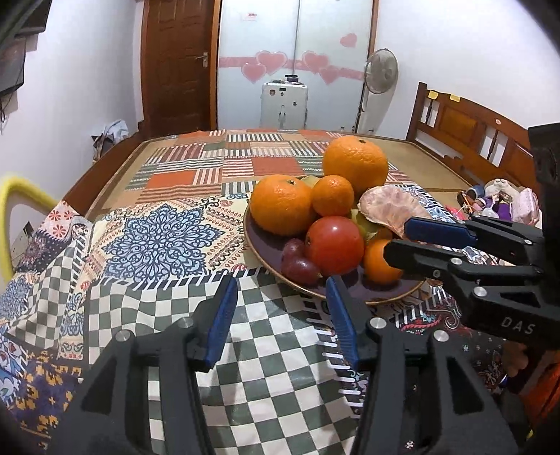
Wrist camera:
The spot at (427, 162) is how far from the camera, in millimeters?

around 1122 millimeters

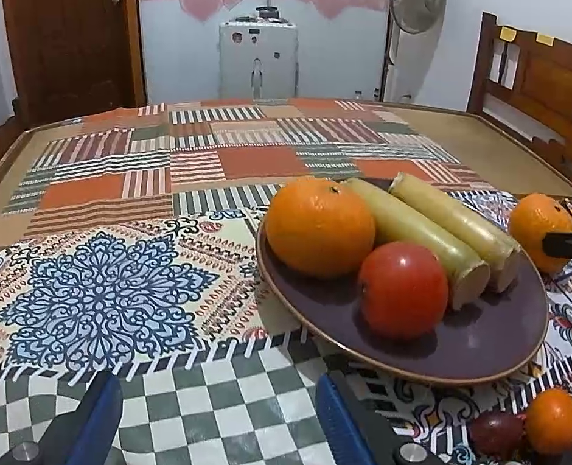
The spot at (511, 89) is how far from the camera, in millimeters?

around 1345 millimeters

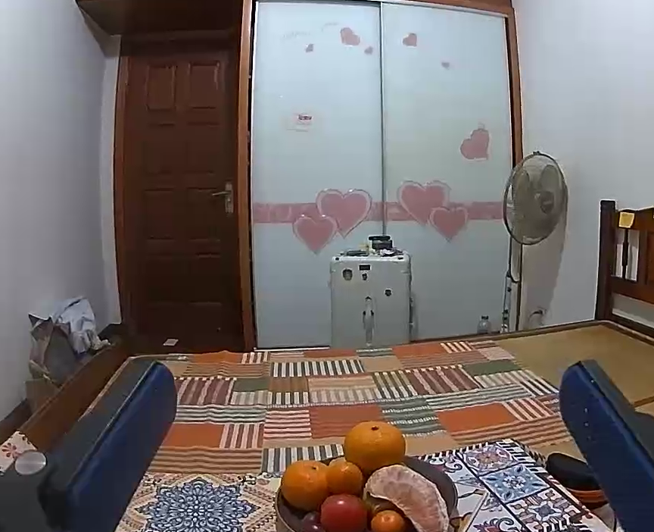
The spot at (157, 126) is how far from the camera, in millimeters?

around 2823 millimeters

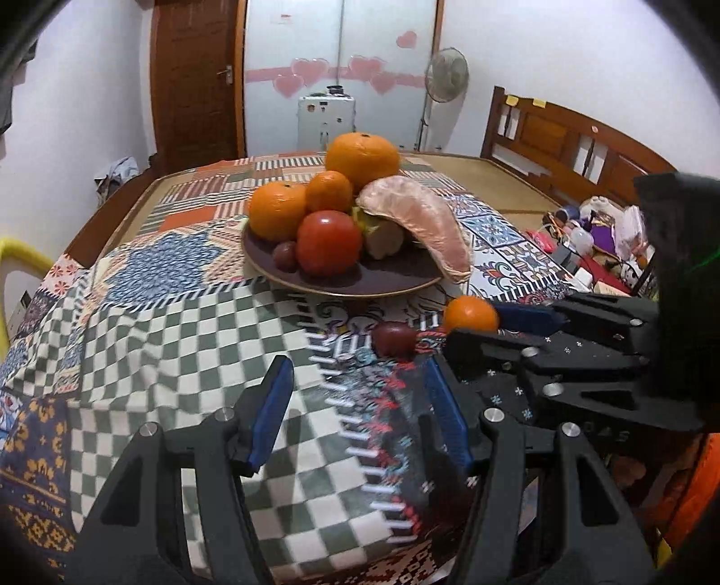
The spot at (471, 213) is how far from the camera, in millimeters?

around 340 millimeters

